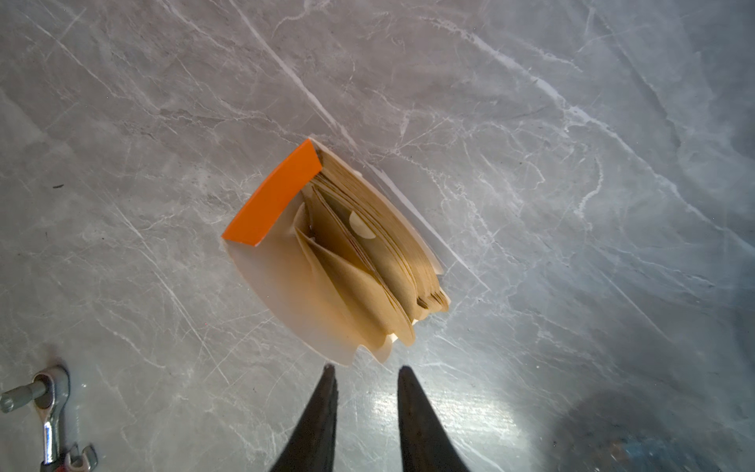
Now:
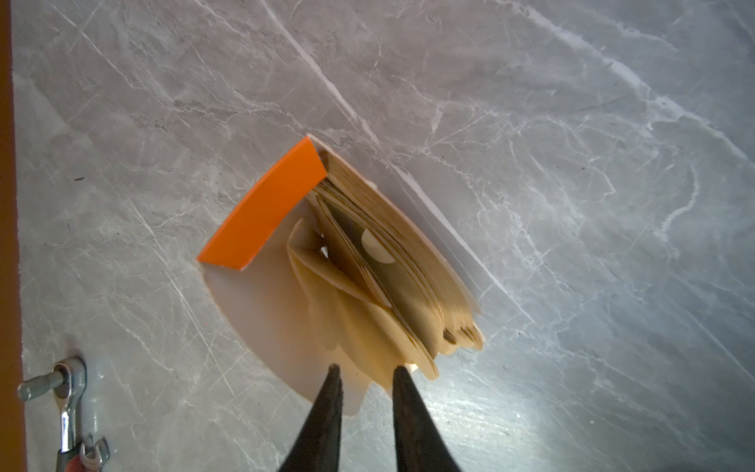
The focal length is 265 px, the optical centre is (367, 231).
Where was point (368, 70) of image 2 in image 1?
[344, 83]
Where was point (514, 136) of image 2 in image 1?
[467, 138]
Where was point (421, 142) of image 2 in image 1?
[392, 144]
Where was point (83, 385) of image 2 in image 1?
[66, 393]
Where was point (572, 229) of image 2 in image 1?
[515, 212]
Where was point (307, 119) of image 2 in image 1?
[291, 126]
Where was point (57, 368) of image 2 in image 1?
[38, 378]
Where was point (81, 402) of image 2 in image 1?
[64, 411]
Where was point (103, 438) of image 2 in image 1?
[90, 445]
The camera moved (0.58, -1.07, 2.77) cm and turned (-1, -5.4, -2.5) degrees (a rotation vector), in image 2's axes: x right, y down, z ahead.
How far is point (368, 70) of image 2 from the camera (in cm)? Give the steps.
Same point in image 1: (344, 83)
Lens distortion: small, but non-square pixels can throw off triangulation
Depth by eye: about 18.8 cm
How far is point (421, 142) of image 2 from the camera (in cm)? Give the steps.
Same point in image 1: (392, 144)
Lens distortion: small
With the camera's turn undone = (392, 144) rotated by (1, 5.4, 2.5) degrees = (422, 139)
Parallax in y = 139 - 142 = -3 px, too small to triangulate
Depth by eye: about 18.1 cm
